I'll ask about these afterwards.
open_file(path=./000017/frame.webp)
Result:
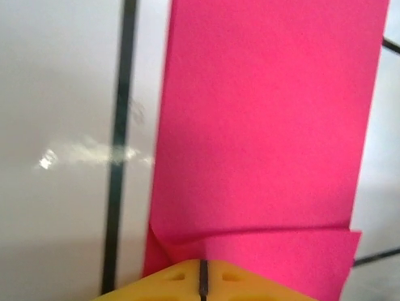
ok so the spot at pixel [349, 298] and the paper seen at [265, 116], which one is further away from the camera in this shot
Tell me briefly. The spot at pixel [349, 298] is further away.
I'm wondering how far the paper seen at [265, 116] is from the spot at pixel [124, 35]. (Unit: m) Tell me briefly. I'd say 0.051 m.
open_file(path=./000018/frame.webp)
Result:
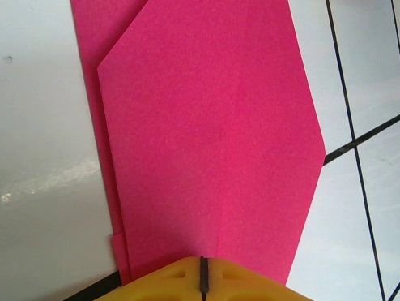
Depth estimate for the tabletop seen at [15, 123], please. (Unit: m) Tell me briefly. It's about 0.070 m away.
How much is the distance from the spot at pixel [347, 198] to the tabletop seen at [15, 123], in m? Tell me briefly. That's roughly 0.153 m.
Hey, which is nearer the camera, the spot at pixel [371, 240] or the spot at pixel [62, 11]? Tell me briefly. The spot at pixel [62, 11] is closer to the camera.
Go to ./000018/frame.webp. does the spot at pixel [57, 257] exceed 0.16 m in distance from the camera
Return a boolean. False
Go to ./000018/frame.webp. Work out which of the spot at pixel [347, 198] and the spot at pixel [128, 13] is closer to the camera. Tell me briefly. The spot at pixel [128, 13] sits closer.
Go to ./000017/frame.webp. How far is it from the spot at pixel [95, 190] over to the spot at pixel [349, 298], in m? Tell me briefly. 0.132 m
